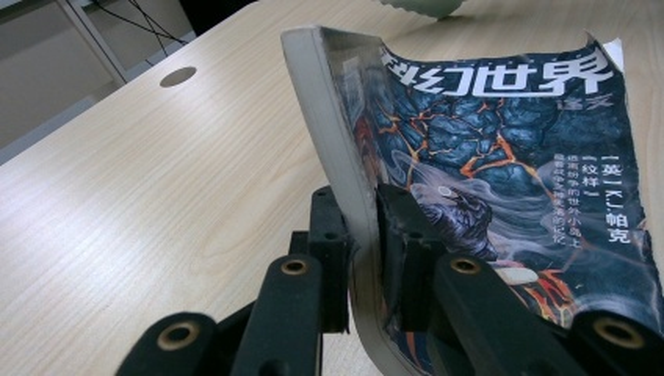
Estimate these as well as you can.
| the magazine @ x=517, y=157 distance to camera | 0.204 m |
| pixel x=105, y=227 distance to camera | 0.256 m |
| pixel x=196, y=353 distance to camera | 0.051 m |
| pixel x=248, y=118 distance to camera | 0.318 m |
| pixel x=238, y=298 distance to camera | 0.185 m |
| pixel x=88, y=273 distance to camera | 0.226 m |
